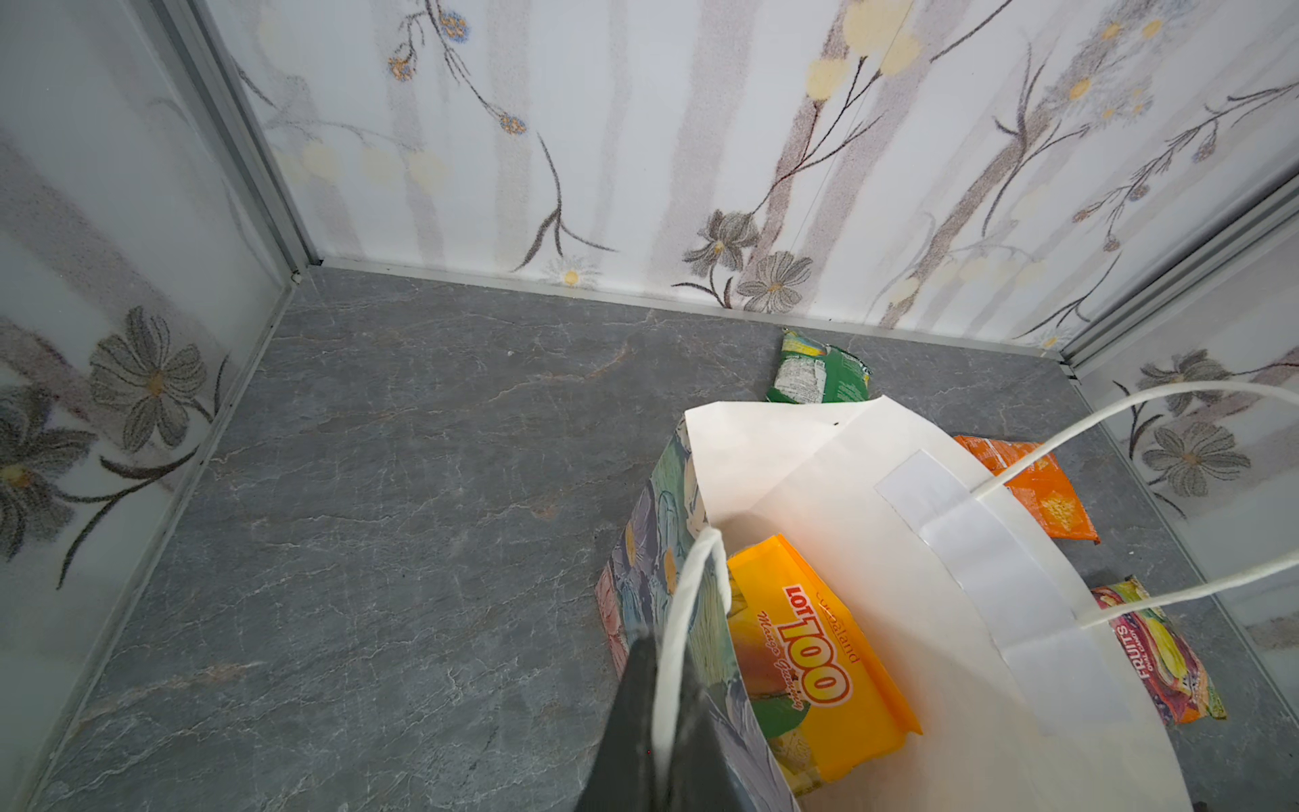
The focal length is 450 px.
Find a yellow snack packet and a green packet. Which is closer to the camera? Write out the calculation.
Yellow snack packet: pixel (832, 708), depth ≈ 27.8 cm
Green packet: pixel (823, 373), depth ≈ 55.8 cm
Comparison: 27.8 < 55.8
Closer to the camera: yellow snack packet
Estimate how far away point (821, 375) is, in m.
0.56
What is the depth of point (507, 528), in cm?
41.1
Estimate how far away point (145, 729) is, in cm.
29.2
